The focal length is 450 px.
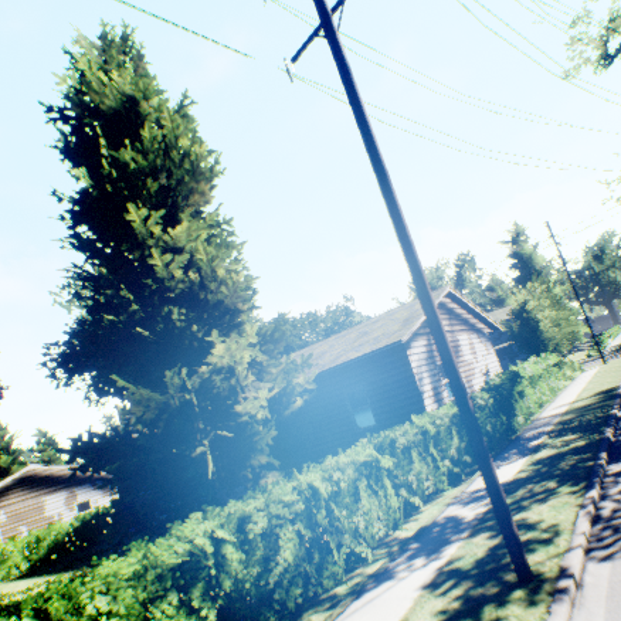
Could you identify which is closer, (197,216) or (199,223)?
(199,223)

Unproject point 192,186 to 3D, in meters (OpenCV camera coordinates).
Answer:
(-4.44, -4.70, 18.36)

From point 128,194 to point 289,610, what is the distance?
14020mm

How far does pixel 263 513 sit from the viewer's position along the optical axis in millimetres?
6777

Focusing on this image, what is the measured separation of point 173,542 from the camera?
19.3 feet

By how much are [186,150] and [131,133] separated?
9.23ft

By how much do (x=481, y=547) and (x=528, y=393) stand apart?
45.9 feet

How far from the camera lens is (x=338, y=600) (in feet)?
23.7

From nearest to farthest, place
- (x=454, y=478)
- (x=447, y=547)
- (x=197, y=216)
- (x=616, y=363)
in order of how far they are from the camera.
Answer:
(x=447, y=547), (x=454, y=478), (x=197, y=216), (x=616, y=363)

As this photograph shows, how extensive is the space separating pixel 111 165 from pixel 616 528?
19.4 meters

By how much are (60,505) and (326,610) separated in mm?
30049

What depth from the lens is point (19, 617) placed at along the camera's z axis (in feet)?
15.2

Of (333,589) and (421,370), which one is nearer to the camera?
(333,589)

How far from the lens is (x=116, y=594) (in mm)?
5263

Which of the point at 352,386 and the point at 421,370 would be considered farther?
the point at 352,386

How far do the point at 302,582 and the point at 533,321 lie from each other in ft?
78.1

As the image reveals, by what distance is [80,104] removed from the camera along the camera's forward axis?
1840 cm

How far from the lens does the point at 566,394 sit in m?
22.2

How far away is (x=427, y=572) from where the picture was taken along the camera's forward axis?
6.82m

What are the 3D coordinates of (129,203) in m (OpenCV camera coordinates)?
(-6.14, -3.63, 16.67)

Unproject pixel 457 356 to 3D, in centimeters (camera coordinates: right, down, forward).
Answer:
(645, 205, 1913)

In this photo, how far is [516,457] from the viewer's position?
1238 cm

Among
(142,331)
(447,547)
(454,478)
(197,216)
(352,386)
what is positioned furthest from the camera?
(197,216)
